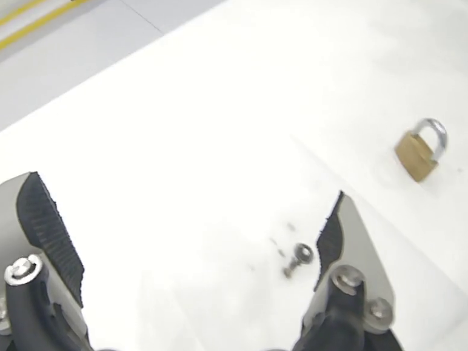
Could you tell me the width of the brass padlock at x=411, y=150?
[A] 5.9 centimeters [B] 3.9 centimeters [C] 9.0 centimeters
B
